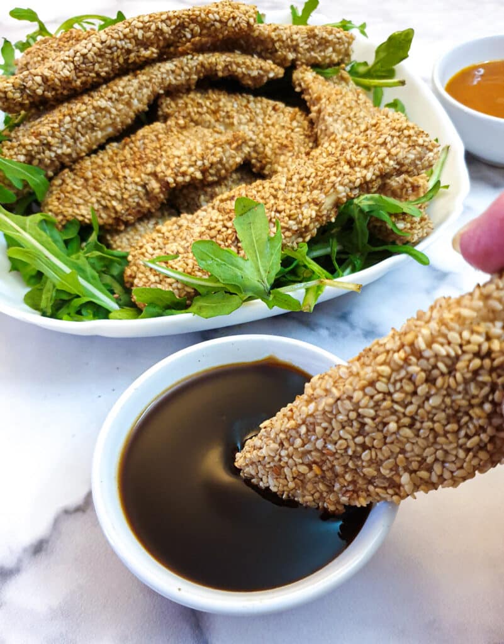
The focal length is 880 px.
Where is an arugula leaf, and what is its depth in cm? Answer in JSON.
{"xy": [251, 267], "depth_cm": 27.3}
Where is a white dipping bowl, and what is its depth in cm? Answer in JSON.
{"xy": [136, 548], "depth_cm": 22.4}
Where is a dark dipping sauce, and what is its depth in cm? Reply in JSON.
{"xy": [213, 489], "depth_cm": 24.2}
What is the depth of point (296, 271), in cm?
29.3
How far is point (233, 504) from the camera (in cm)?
24.0
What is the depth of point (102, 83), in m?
0.319
